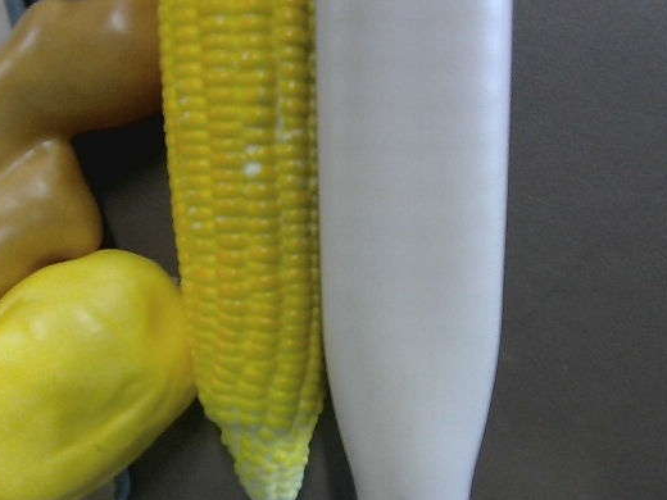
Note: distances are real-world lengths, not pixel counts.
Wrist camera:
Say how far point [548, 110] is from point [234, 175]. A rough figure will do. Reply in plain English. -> The actual distance between point [548, 110] and point [234, 175] is close to 0.10 m.
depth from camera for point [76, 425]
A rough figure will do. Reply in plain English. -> Seen from the camera, point [76, 425] lies at a depth of 0.15 m.
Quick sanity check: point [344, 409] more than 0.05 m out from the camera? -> Yes
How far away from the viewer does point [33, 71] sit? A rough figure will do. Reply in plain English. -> Looking through the camera, point [33, 71] is about 0.16 m away.
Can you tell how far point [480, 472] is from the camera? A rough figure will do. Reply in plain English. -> The z-distance from the camera to point [480, 472] is 0.19 m.
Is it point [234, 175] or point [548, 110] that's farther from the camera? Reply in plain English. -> Out of point [234, 175] and point [548, 110], the one further from the camera is point [548, 110].
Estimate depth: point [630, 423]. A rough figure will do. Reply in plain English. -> In camera coordinates, point [630, 423] has a depth of 0.18 m.
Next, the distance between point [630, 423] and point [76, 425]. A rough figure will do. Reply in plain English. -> The distance from point [630, 423] to point [76, 425] is 0.16 m.
